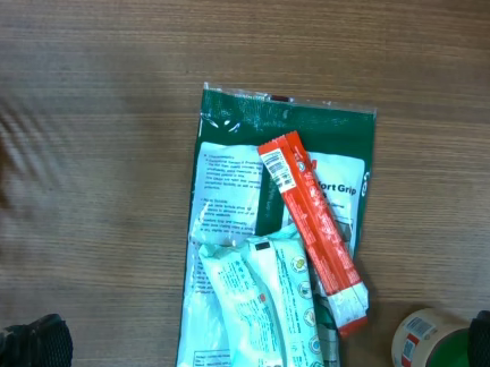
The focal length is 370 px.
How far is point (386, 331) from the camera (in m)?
0.301
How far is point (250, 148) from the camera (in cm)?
28.4
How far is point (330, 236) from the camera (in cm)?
27.0
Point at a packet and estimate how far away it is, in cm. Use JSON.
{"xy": [255, 270], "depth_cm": 25.7}
